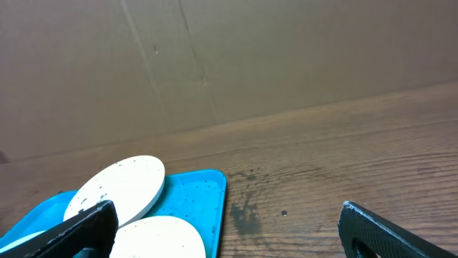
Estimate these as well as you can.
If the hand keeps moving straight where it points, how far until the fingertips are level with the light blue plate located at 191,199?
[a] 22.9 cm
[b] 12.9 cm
[a]
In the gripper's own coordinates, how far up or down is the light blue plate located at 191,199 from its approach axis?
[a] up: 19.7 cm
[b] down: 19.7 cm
[b]
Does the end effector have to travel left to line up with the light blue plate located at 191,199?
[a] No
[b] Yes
[b]
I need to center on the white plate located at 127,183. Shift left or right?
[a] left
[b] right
[a]
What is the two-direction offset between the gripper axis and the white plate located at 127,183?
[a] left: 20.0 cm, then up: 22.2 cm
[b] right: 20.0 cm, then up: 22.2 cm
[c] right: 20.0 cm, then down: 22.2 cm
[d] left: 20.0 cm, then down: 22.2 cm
[d]
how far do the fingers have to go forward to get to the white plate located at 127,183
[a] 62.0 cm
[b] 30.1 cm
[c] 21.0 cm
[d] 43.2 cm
[b]
